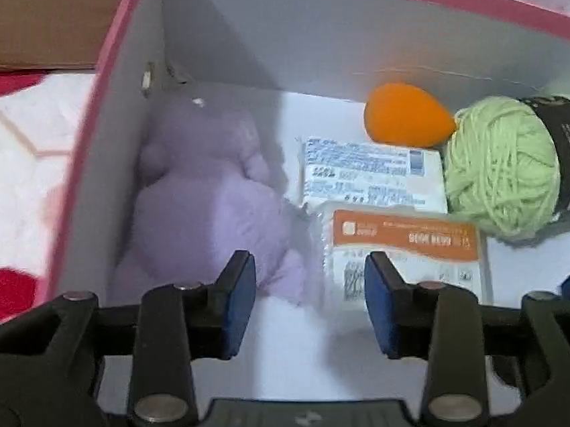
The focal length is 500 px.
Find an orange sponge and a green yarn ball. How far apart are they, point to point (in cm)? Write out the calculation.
Orange sponge: pixel (401, 115), depth: about 26.9 cm
Green yarn ball: pixel (501, 169), depth: about 23.0 cm
Offset in the image plane: about 5.1 cm
Depth offset = 26.9 - 23.0 = 3.9 cm
Total distance = sqrt(offset in the image plane^2 + depth offset^2) = sqrt(5.1^2 + 3.9^2) = 6.4 cm
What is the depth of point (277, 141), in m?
0.285
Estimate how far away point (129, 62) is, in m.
0.198
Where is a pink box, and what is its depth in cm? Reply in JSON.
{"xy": [293, 33], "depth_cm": 25.6}
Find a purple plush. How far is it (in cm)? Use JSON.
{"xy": [207, 202], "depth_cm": 22.0}
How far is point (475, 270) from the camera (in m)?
0.235
